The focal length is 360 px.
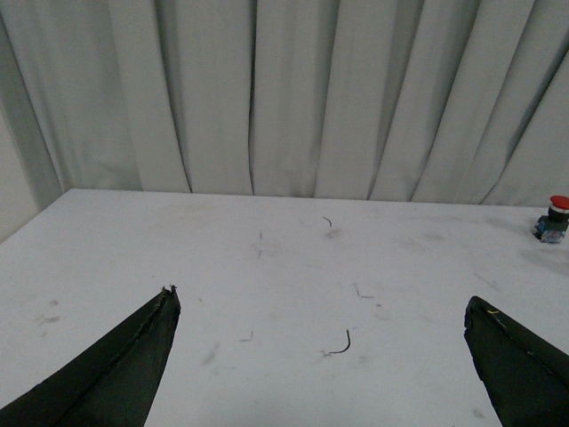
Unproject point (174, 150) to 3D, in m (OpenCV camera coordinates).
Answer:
(-0.199, -0.122, 0.638)

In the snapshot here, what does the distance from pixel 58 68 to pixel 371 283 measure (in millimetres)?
590

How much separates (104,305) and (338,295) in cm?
29.8

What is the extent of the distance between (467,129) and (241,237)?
416mm

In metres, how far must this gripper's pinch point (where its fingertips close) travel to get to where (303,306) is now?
0.362

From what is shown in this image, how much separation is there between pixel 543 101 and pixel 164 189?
2.223 feet

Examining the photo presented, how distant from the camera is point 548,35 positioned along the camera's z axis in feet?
1.658

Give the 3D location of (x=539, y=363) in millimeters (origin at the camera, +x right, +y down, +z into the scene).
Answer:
(53, 30, 74)

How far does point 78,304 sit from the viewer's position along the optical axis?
0.441 m

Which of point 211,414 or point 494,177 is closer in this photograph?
point 211,414

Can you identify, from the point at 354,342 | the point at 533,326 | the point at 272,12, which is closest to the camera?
the point at 354,342

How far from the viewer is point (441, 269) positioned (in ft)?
1.728

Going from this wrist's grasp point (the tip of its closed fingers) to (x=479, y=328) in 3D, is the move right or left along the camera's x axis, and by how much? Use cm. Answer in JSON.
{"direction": "right", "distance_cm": 4.3}

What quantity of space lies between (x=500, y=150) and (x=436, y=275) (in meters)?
0.279

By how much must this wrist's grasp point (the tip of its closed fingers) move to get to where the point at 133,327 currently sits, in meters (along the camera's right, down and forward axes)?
(-0.043, 0.003, -0.022)

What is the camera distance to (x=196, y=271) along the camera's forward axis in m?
0.504

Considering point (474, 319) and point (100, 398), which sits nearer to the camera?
point (100, 398)

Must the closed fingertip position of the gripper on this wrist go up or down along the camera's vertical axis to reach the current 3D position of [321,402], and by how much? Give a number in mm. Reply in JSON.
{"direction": "down", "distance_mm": 157}

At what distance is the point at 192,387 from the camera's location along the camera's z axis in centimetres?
34.9

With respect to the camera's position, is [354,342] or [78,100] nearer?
[354,342]

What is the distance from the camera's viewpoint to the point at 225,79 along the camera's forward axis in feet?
1.839

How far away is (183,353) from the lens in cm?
38.2

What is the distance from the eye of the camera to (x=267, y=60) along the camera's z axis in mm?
543

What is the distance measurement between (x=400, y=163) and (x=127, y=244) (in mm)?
487

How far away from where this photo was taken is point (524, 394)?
0.256 feet

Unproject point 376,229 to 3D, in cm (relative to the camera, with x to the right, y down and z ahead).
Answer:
(15.8, 1.9, 61.2)

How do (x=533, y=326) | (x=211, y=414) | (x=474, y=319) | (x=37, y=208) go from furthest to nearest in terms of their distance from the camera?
(x=37, y=208)
(x=533, y=326)
(x=211, y=414)
(x=474, y=319)
